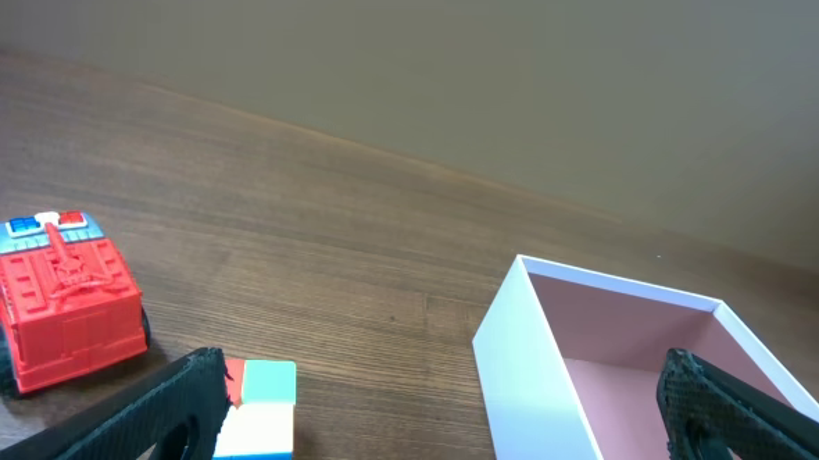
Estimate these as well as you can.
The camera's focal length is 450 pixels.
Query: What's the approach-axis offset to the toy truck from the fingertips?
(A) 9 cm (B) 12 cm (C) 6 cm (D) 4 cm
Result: (A) 9 cm
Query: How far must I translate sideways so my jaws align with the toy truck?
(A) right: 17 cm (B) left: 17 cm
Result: (B) left: 17 cm
